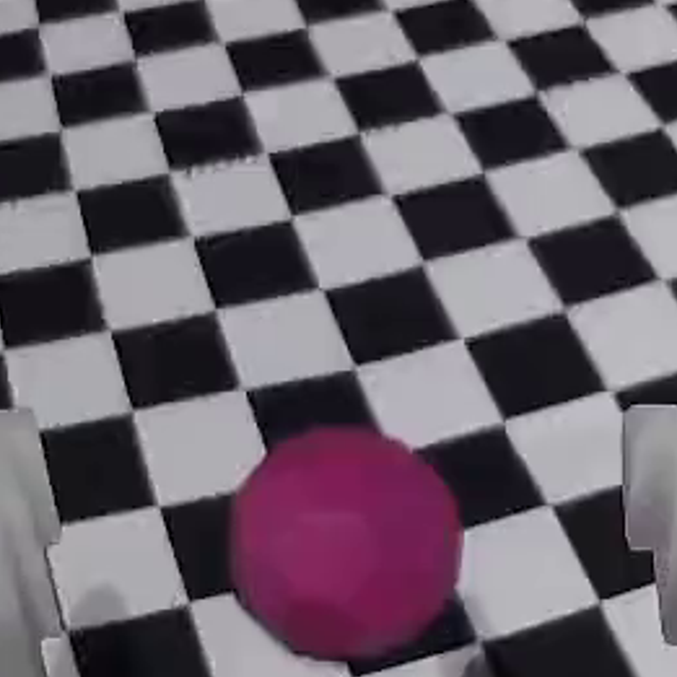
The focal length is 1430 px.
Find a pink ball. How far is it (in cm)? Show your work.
Location: (346, 525)
Endpoints: (263, 463), (426, 626)
Size in the image = √((426 - 263)² + (626 - 463)²) = 231 px
Real size ≈ 3.3 cm
Distance = focal length · real size / size in the image = 1430 · 3.3 / 231 = 20.4 cm
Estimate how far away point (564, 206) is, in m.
0.283
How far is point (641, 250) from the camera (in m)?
0.275
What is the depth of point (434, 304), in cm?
26.3
